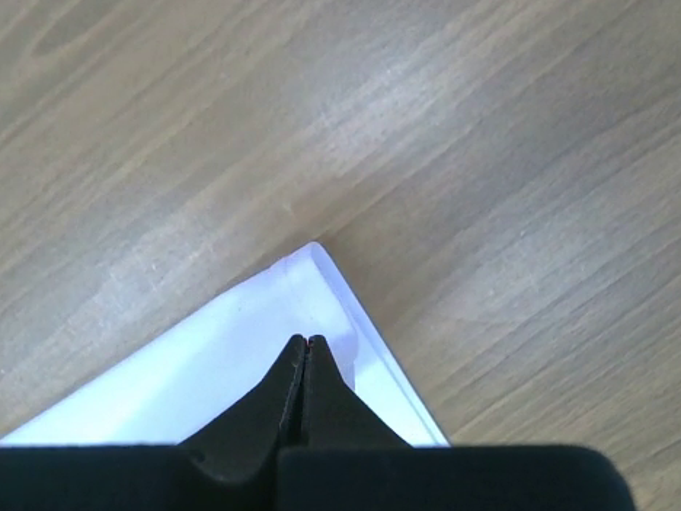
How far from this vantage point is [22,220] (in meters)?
0.22

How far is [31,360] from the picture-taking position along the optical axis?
23.0cm

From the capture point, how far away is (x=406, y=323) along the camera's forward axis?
0.23m

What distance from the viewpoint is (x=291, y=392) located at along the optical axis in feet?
0.34

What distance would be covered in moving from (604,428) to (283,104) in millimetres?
182

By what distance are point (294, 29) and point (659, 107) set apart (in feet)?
0.45

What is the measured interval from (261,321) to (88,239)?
0.08 metres

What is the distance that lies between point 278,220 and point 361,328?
5.3 centimetres

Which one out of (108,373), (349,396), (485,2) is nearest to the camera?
(349,396)

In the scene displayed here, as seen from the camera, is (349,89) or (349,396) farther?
(349,89)

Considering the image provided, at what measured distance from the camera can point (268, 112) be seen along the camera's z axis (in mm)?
216

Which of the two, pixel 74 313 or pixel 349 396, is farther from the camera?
pixel 74 313

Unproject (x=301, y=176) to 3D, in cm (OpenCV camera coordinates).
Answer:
(-1.5, -3.0, 21.9)

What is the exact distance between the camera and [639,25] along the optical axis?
8.29 inches

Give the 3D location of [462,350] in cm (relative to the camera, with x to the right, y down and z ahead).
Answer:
(4.8, 3.8, 22.7)

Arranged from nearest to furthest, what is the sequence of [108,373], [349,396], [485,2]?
[349,396]
[485,2]
[108,373]

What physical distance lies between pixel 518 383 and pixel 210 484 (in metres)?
0.21

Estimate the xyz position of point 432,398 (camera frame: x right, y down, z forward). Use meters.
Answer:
(0.037, 0.058, 0.230)

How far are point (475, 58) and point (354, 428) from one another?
0.17m

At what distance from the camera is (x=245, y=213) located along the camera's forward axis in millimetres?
221

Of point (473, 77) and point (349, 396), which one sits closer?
point (349, 396)

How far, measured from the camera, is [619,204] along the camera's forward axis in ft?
0.72

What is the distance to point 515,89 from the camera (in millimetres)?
214
